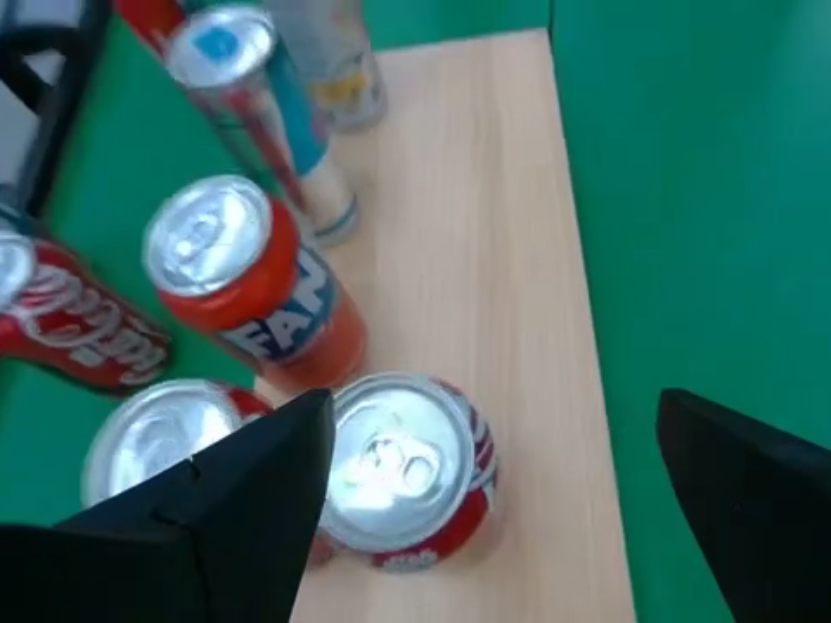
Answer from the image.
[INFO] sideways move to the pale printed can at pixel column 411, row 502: 2 cm to the left
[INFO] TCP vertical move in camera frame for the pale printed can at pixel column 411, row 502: down
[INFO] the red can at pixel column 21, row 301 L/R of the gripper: left
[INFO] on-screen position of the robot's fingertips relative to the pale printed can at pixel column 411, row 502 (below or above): above
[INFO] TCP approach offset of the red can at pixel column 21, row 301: 17 cm
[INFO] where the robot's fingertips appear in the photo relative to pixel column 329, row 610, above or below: above
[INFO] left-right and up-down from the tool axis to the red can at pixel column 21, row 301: 23 cm to the left, 4 cm down
